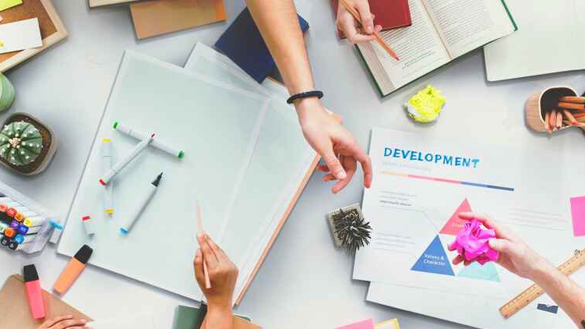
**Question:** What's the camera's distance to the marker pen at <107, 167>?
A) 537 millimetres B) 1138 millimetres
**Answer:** B

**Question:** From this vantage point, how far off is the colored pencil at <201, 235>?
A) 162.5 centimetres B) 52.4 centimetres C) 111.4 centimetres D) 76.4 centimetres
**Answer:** C

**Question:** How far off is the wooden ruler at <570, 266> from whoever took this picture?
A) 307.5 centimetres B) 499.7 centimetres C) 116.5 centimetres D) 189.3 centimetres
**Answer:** C

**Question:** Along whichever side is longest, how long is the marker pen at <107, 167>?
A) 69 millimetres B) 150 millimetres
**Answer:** B

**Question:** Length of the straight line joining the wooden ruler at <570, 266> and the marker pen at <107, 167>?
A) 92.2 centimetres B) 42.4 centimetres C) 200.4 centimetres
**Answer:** A

